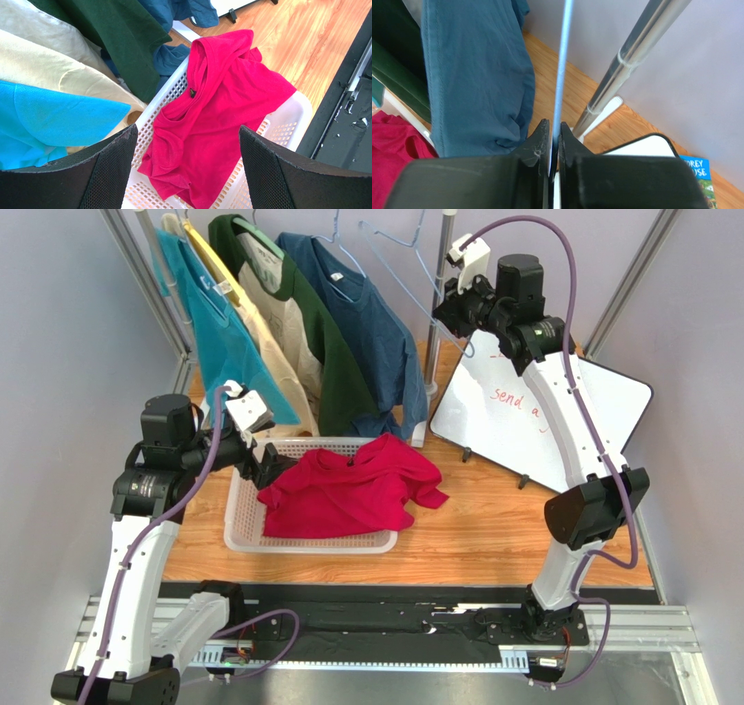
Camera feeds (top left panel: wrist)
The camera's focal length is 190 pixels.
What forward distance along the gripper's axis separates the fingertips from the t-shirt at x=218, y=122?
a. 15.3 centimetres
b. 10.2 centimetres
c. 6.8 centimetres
a. 15.3 centimetres
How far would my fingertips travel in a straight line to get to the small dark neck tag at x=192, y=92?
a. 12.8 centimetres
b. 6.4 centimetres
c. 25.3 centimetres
c. 25.3 centimetres
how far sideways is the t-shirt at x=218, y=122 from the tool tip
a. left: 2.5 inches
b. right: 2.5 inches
b. right: 2.5 inches
